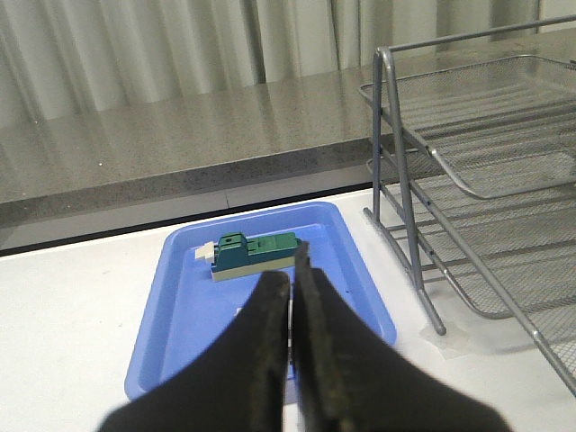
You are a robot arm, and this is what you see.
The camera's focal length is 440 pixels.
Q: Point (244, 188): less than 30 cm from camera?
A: No
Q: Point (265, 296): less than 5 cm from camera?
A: No
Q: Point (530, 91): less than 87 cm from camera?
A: Yes
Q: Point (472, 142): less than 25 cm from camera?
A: No
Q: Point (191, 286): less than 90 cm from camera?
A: Yes
